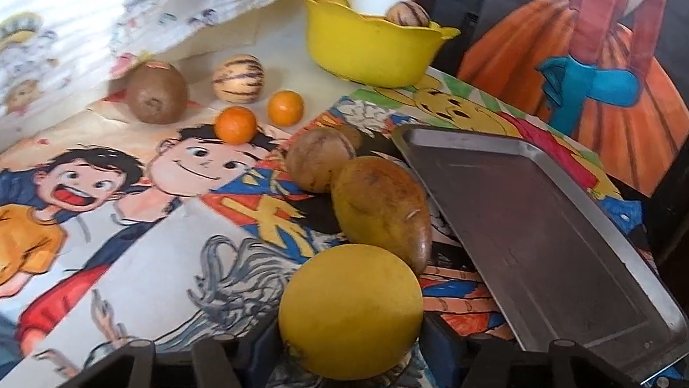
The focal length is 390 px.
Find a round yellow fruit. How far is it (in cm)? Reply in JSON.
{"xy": [352, 305], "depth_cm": 12.5}
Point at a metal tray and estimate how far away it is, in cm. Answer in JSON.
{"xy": [560, 270], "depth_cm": 26.4}
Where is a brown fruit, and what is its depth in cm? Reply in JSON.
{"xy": [156, 87], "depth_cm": 25.8}
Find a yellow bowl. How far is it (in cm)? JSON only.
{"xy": [367, 50], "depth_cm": 41.7}
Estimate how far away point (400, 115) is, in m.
0.40
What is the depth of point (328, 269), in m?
0.14
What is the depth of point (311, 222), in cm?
23.7
